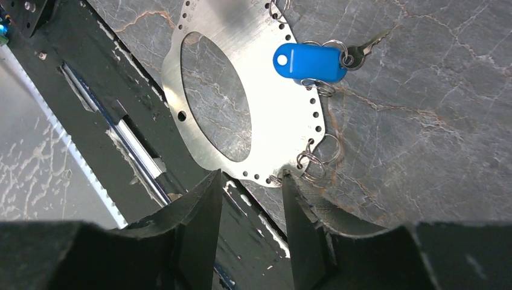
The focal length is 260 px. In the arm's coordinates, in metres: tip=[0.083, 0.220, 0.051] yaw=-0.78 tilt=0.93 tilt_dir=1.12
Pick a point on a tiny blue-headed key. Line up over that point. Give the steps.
Tiny blue-headed key: pixel (303, 60)
Spot straight below the gripper: (276, 167)
Offset right in the picture ~ 0.024 m
Offset up in the picture ~ 0.070 m
Picture right, in the arm's axes = (cos(yaw), sin(yaw)) = (cos(-0.78), sin(-0.78)) = (0.711, -0.703)
Picture up, in the arm's axes = (-sin(yaw), cos(yaw)) = (0.703, 0.711)
Move = offset right * picture right + offset up * picture up = 0.024 * (0.711, -0.703) + 0.070 * (0.703, 0.711) = (0.066, 0.033) m
Target = tip + move = (0.083, 0.220) + (0.066, 0.033) = (0.149, 0.253) m
Length of the move = sqrt(0.066**2 + 0.033**2) = 0.074 m
Lined up before moving (within 0.02 m)? 0.074 >= 0.02, so no
